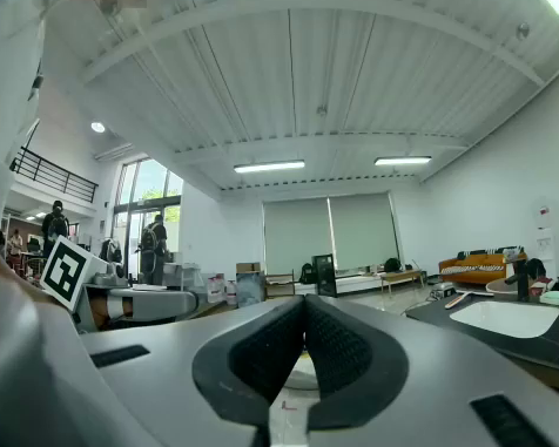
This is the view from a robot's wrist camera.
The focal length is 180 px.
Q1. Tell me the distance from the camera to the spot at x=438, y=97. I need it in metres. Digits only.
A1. 1.47

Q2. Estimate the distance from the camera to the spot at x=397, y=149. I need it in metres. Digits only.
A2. 2.61

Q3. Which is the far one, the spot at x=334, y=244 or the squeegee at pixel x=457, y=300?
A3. spot at x=334, y=244

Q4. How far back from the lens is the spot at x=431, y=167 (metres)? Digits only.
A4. 3.42

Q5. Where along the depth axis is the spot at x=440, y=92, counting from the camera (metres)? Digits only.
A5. 1.37

